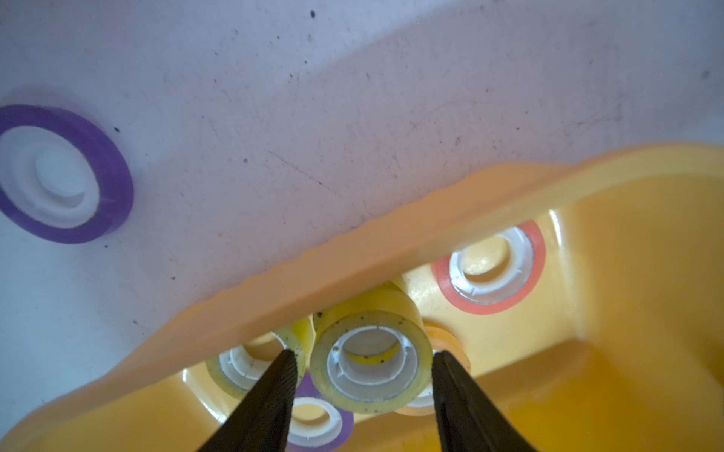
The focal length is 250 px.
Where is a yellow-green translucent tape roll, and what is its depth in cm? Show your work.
Location: (380, 314)
Opposite edges: (311, 377), (425, 332)
Size in the image = √((425 - 311)² + (377 - 332)²) = 123 px
Physical size ≈ 5.1 cm
Distance from the camera = focal length × physical size / size in the image = 250 × 5.1 / 123 = 10.4 cm
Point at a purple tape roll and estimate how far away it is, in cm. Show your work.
Location: (96, 211)
Opposite edges: (66, 110), (66, 243)
Size in the image = 243 - 110 = 133 px
Physical size ≈ 5.4 cm
Distance from the camera = focal length × physical size / size in the image = 250 × 5.4 / 133 = 10.2 cm
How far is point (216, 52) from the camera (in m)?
0.098
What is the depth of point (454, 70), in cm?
10.2
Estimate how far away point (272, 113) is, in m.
0.105
